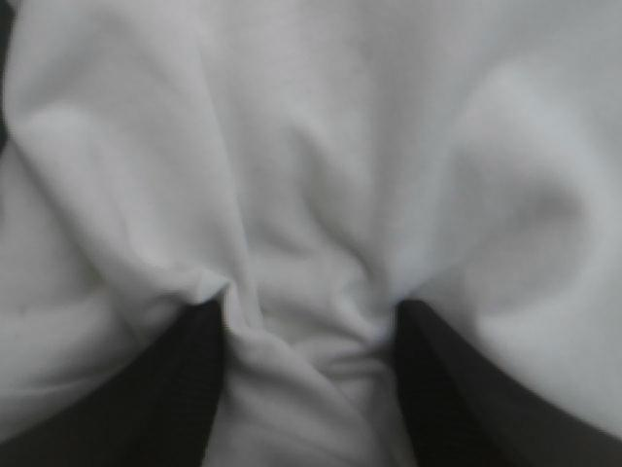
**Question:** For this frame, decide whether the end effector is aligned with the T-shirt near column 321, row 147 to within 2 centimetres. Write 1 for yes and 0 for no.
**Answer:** 0

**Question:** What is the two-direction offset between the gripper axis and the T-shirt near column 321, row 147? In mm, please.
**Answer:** right by 2 millimetres, up by 46 millimetres

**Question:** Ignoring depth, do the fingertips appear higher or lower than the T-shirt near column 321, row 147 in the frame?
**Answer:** lower

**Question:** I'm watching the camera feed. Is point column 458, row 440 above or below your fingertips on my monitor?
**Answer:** below

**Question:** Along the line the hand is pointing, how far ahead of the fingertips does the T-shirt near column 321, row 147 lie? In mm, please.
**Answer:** 10 millimetres

